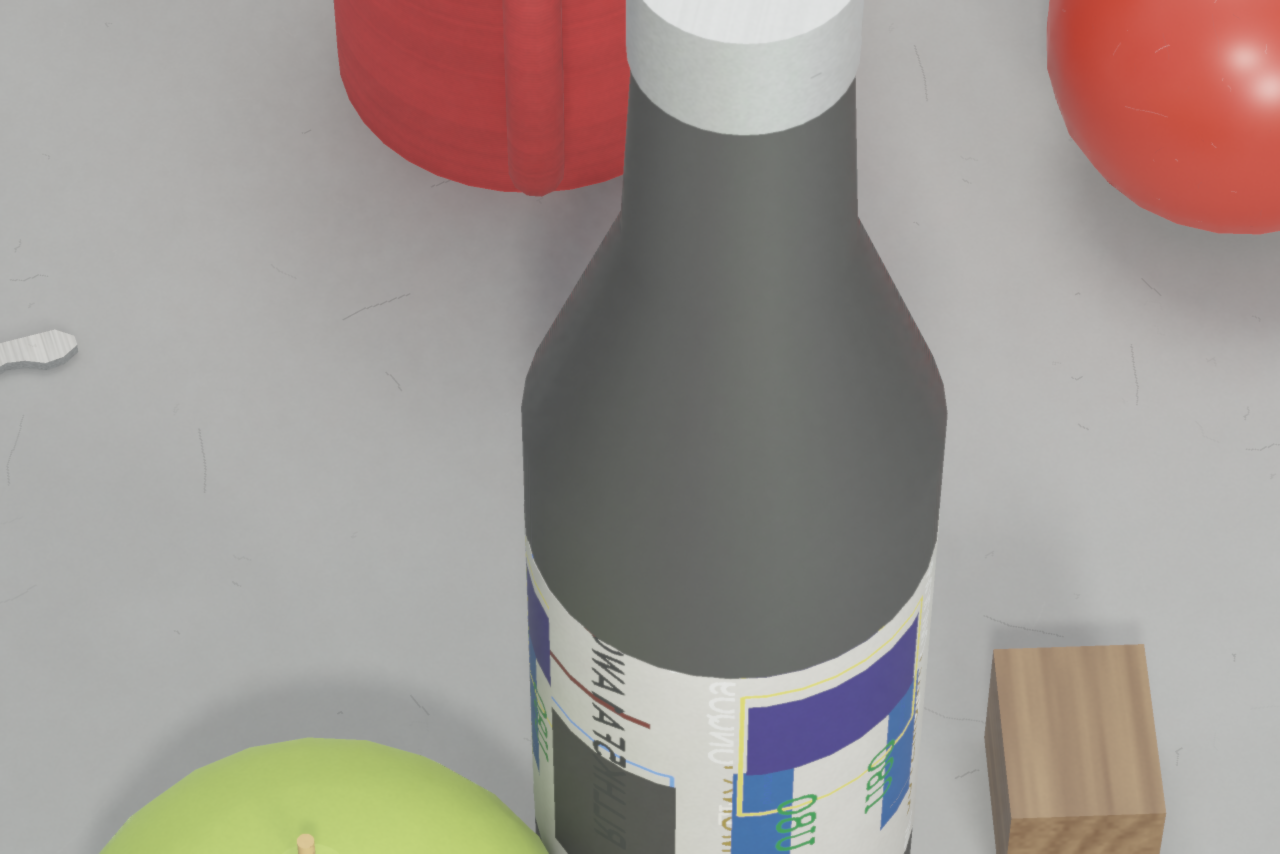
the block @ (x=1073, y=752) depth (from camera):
753 millimetres
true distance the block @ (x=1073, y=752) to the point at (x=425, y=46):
182 millimetres
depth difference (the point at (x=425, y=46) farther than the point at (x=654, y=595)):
193 millimetres
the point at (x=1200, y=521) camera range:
814 millimetres
